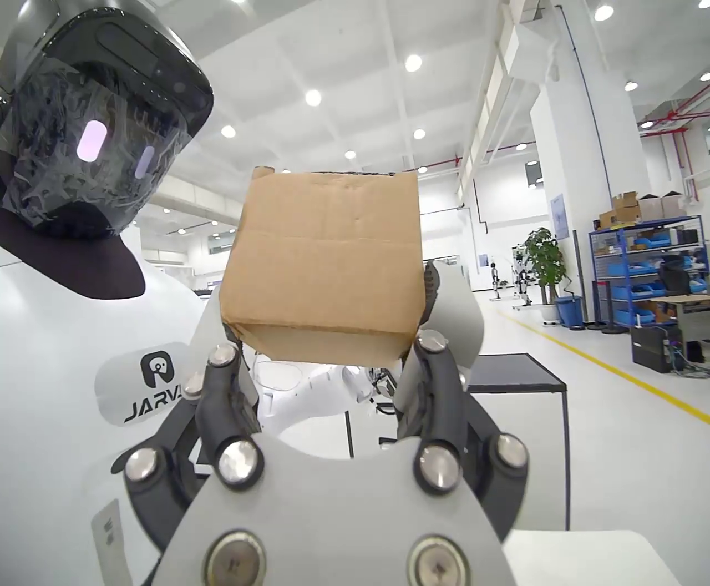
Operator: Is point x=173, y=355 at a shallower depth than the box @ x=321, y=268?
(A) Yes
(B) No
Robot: B
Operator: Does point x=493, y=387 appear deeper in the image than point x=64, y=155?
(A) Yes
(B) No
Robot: A
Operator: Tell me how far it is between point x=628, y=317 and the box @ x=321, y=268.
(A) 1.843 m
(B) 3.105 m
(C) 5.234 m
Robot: C
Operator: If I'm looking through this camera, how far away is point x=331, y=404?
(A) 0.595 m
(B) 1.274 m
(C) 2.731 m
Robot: A
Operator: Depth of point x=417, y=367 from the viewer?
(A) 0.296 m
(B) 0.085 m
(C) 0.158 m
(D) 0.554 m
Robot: B
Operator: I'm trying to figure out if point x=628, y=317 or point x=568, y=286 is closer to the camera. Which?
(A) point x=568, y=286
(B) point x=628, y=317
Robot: B
